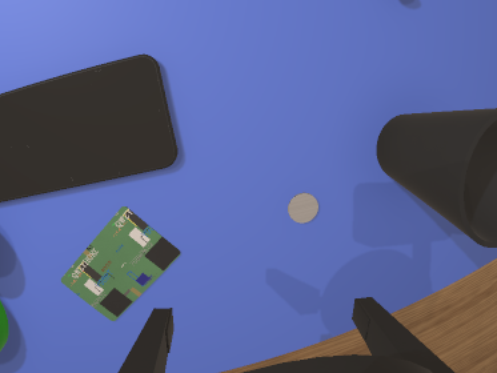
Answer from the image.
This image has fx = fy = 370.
lateral/vertical alignment correction for point 159,199

left by 5.9 cm, up by 1.5 cm

alignment move for the phone @ 71,131?

left by 11.7 cm, up by 6.3 cm

the move, not forward, that aims the claw at the coin @ 303,208?

right by 4.1 cm, up by 0.7 cm

What distance is the card @ 120,264 from the camera at?

25.8 cm

Required end-effector translation to the cup @ 492,173?

right by 15.1 cm, up by 4.3 cm, forward by 5.7 cm

From the gripper's perspective, how far above or below its aim is point 275,127?

up by 6.5 cm

How much approach distance remains between the fingertips and the phone @ 71,131?

10.9 cm

